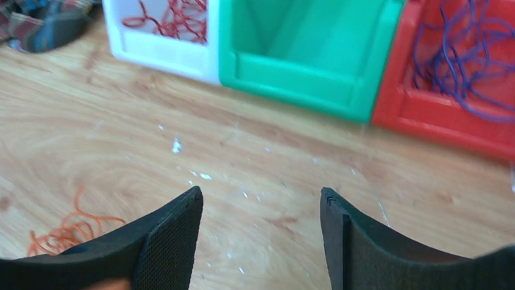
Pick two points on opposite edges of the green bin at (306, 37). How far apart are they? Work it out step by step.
True size: about 12.0 cm
Opposite edges: (219, 55), (387, 55)
Size in the image = 387 - 219 = 168 px
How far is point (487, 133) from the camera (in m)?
0.18
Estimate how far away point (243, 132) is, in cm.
25.6
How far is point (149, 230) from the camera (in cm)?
9.1
